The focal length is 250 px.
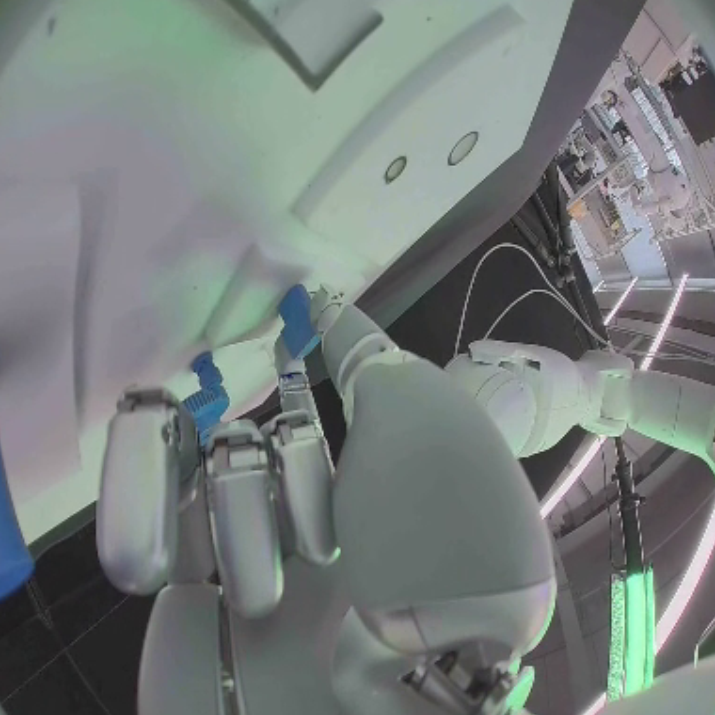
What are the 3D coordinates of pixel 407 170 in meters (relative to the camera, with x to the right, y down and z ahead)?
(0.023, -0.072, 0.109)

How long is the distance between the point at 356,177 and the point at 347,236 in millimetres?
35

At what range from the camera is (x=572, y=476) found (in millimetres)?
1798

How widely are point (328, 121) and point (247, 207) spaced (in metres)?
0.04

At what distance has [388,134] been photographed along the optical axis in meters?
0.08

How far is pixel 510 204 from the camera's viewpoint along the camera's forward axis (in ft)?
1.26

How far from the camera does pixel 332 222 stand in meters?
0.11

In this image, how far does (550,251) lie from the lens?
54.8 centimetres

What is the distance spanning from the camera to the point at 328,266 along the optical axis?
15.3 centimetres

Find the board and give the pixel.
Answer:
(85, 189)

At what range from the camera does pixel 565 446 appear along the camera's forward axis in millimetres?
991

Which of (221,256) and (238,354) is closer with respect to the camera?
(221,256)

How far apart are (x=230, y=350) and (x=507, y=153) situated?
9.57 inches

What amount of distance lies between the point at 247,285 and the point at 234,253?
0.02 metres

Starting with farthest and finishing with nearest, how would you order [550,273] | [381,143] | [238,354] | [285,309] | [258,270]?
[550,273]
[238,354]
[285,309]
[258,270]
[381,143]

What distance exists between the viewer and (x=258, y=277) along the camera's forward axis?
0.363 feet

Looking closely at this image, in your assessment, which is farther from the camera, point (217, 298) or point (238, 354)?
point (238, 354)

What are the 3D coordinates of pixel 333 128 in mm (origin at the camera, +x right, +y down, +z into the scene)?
(-8, -63, 75)
